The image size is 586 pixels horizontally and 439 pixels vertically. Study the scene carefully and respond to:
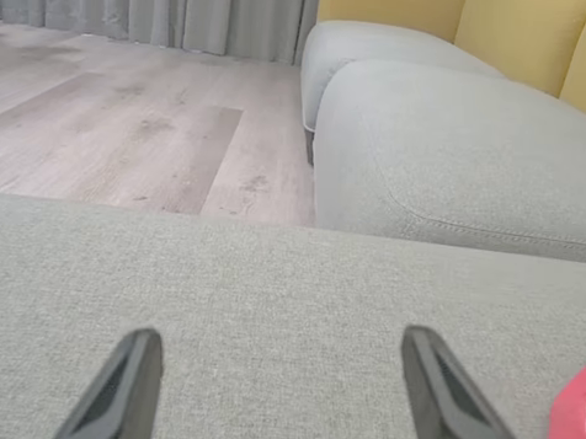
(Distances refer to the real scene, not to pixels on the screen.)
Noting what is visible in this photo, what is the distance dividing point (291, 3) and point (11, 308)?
3.524 metres

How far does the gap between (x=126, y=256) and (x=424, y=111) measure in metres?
0.732

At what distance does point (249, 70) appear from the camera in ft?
10.782

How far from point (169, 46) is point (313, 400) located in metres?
3.585

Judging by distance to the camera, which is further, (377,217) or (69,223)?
(377,217)

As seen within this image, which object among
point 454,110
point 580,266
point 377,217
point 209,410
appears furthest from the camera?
point 454,110

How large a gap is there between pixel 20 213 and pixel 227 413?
258mm

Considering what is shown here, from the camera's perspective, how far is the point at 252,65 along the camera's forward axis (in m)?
3.459

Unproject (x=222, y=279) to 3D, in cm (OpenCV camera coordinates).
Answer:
(-4.2, 3.5, 34.6)

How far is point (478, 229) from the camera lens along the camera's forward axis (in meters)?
0.634

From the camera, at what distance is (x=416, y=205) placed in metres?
0.665

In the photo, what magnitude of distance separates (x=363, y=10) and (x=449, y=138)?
2133 mm

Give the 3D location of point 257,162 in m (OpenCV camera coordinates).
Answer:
(-0.108, -0.163, 1.819)

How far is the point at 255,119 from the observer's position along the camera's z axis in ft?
7.542

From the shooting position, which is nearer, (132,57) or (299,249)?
(299,249)

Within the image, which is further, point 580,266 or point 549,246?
point 549,246

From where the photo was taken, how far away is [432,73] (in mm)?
1395

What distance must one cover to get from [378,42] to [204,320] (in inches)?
70.49

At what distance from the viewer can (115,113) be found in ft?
6.911

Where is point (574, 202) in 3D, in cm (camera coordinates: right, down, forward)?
(31.3, -1.8, 68.7)

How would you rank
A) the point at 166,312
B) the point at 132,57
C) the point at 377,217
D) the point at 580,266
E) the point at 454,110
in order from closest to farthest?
1. the point at 166,312
2. the point at 580,266
3. the point at 377,217
4. the point at 454,110
5. the point at 132,57

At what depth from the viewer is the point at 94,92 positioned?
2331mm

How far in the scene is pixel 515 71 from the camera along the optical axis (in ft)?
6.389
